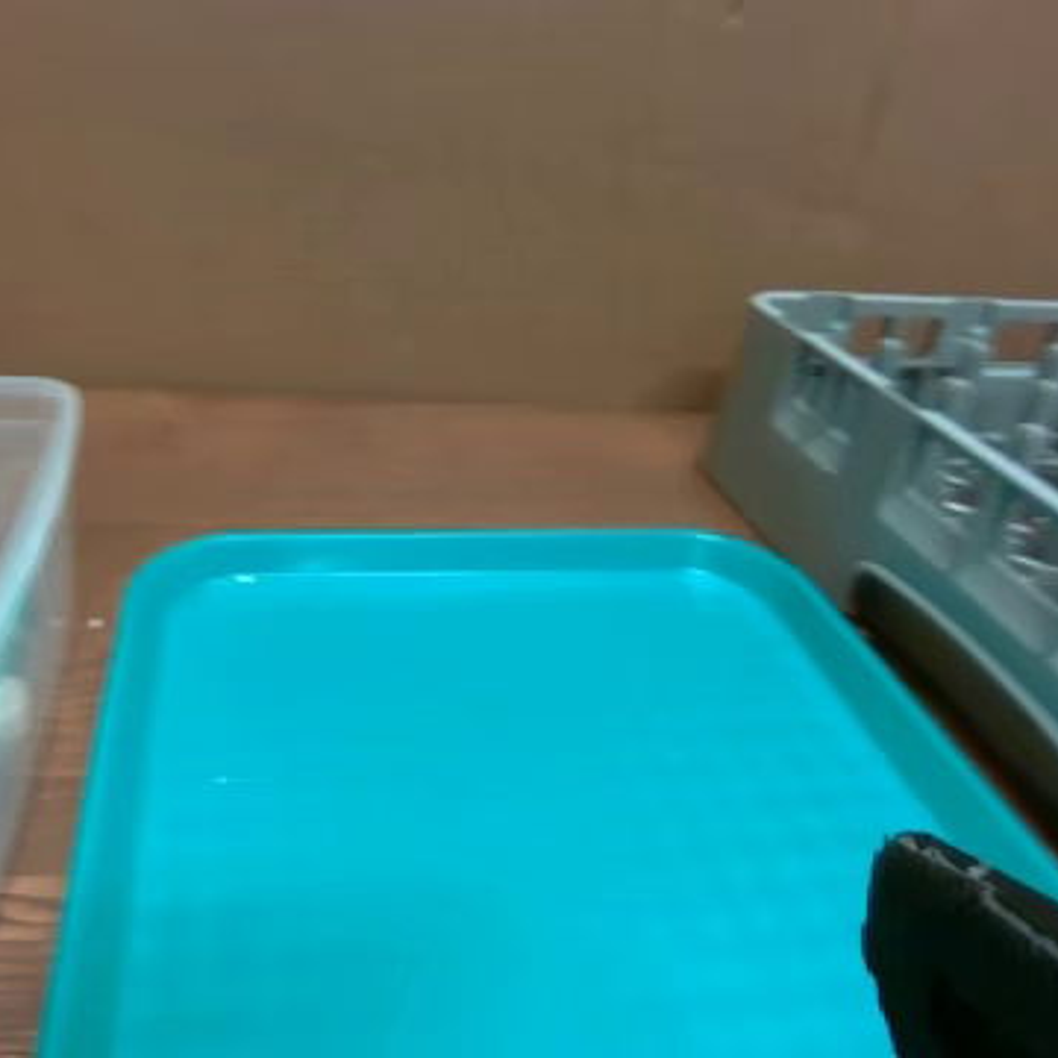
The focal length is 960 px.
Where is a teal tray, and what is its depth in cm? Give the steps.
Position in the image: (515, 768)
Endpoints: (86, 793), (994, 793)
Apparent size = 994 - 86 = 908 px
Physical size: about 30.3 cm
Distance = focal length * physical size / apparent size = 960 * 30.3 / 908 = 32.0 cm
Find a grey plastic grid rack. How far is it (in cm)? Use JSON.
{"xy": [927, 445], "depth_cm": 39.7}
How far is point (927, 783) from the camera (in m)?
0.340
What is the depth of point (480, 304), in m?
0.596
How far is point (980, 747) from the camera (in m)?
0.365
